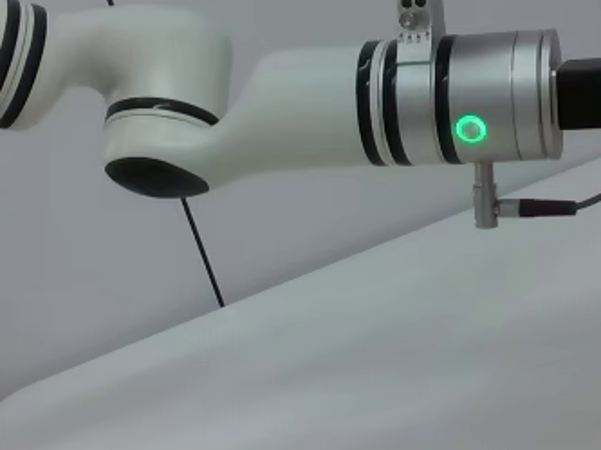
Operator: Which one is farther, camera-wise: the spot at pixel (125,197) or the spot at pixel (544,371)?
Robot: spot at pixel (125,197)
Operator: How far is the spot at pixel (544,371) away from the spot at pixel (125,197) (centimetres)? Leave out the unit.
Robot: 39.8
Operator: Estimate the distance that separates the spot at pixel (565,299) and the spot at pixel (369,418). Use centimetres. Leave out the unit.
Robot: 16.0
Operator: does the spot at pixel (87,279) sit further than 200 centimeters away from the lens
Answer yes or no.
Robot: No.
Operator: So how far away from us is the spot at pixel (529,275) in this picture (centimetres)? Leave out the unit.
Robot: 74.9
